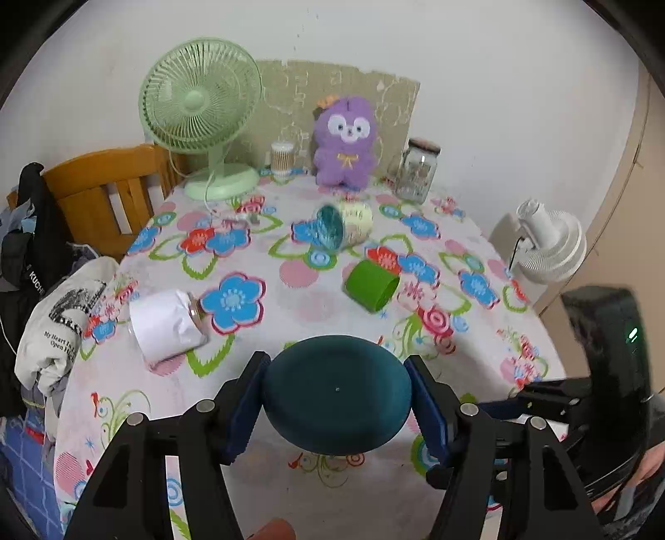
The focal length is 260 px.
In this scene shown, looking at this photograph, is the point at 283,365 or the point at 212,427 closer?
the point at 212,427

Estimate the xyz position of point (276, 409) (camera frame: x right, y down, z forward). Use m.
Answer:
(-0.022, 0.054, 0.087)

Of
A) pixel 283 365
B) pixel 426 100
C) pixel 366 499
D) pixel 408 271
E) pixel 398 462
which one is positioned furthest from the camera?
pixel 426 100

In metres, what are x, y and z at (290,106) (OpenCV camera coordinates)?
(-0.097, -0.386, 0.507)

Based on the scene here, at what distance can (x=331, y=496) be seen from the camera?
0.152m

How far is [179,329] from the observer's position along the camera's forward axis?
0.203 metres

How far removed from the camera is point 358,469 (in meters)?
0.173

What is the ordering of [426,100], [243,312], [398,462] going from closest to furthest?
[398,462] < [243,312] < [426,100]

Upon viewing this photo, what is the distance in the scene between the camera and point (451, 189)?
0.691 metres

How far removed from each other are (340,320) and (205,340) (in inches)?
6.15

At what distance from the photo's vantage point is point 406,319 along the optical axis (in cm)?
30.7

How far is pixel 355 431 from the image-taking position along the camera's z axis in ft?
0.260

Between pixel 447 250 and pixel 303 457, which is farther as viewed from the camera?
pixel 447 250

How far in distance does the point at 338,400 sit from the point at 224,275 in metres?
0.281

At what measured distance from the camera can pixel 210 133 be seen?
0.356 meters

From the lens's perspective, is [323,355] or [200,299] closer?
[323,355]

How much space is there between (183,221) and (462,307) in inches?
19.09

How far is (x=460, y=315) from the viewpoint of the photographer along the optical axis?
0.322 meters

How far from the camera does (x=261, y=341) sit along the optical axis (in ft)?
0.855

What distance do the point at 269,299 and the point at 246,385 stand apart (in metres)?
0.219

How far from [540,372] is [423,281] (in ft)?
0.782

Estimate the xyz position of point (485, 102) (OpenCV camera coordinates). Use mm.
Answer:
(412, -469, 495)

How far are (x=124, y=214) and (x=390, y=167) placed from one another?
2.652 feet
